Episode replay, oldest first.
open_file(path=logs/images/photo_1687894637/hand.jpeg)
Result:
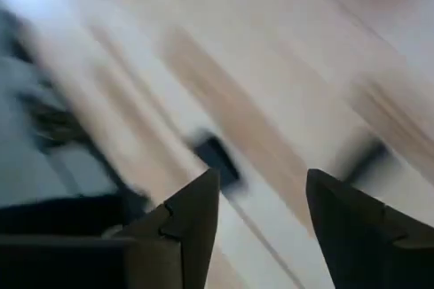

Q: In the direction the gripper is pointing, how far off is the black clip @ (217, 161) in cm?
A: 13.7 cm.
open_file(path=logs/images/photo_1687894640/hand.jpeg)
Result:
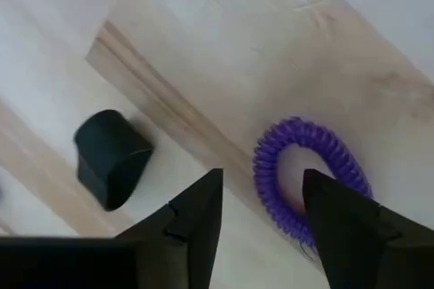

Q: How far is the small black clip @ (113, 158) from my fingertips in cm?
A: 5.9 cm.
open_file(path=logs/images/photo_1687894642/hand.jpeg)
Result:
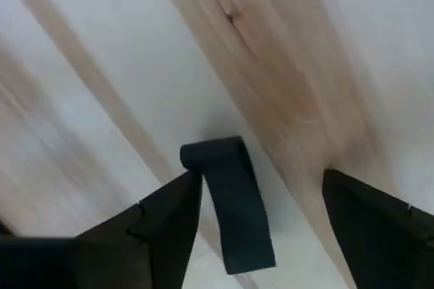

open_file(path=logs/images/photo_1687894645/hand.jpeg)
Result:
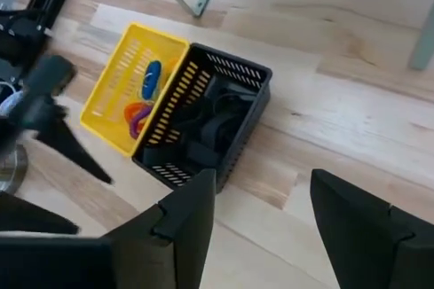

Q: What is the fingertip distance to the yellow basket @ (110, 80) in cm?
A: 34.8 cm.
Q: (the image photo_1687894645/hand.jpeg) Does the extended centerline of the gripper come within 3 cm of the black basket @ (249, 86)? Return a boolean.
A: True
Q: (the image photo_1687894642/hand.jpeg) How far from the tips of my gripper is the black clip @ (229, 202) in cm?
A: 1.6 cm.
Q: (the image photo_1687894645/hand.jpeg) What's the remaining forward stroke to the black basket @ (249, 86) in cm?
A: 25.1 cm.
